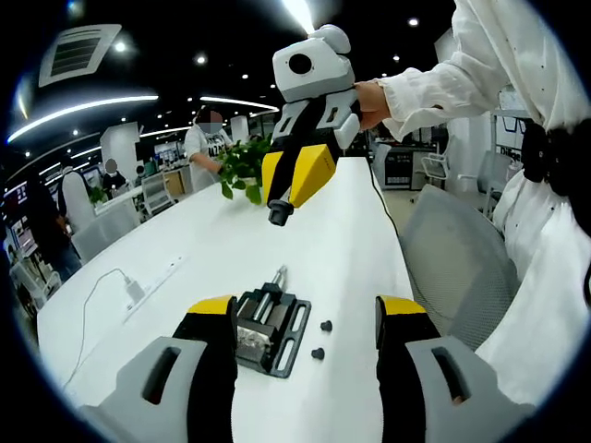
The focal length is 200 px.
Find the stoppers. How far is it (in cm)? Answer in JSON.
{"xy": [326, 325], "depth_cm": 26.8}
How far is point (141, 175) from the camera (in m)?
2.914
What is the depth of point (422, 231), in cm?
38.6
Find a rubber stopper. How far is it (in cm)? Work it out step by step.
Pixel: (278, 214)
Opposite edges: (280, 200), (280, 226)
Span in the image = 226 - 200 = 26 px
Real span ≈ 1.8 cm
Distance = focal length × real span / span in the image = 200 × 1.8 / 26 = 13.8 cm
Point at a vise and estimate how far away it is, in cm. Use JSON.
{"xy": [269, 323], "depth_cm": 26.5}
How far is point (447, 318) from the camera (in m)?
0.215
